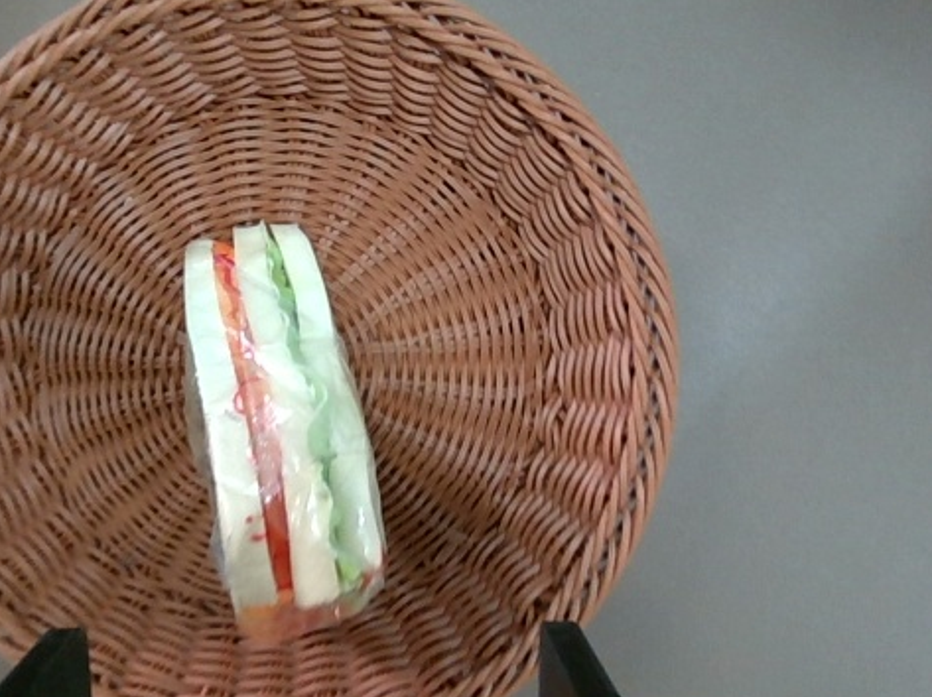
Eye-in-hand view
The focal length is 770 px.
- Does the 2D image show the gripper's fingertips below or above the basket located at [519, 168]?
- The gripper's fingertips appear below the basket located at [519, 168] in the 2D image.
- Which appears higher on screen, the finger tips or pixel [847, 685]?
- The finger tips are higher in the shot.
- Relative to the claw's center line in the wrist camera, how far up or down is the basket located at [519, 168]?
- To bring the jaws onto the basket vertically in the wrist view, the gripper should travel 101 millimetres up.
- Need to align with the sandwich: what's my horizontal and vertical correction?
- For the TCP to aim directly at the sandwich, the required in-plane correction is 12 millimetres to the left and 17 millimetres up.
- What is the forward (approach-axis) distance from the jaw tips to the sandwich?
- The approach-axis offset between the TCP and the sandwich is 74 millimetres.
